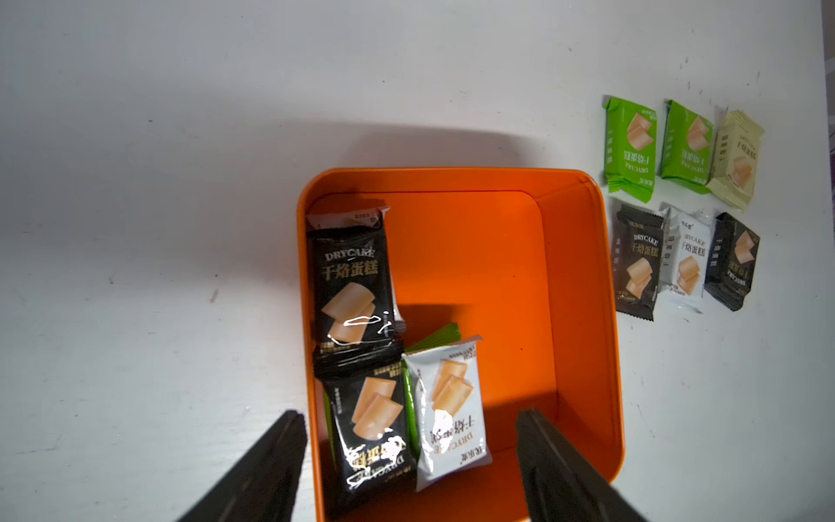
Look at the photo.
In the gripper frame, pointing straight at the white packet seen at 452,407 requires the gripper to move down.
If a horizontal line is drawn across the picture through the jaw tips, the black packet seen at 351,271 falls above it.
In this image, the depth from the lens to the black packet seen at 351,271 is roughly 16.4 centimetres.
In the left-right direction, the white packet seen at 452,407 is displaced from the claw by 2.5 centimetres to the right.
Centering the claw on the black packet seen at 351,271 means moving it 3.4 centimetres to the left and 0.7 centimetres up.
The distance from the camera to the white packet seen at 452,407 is 17.9 centimetres.
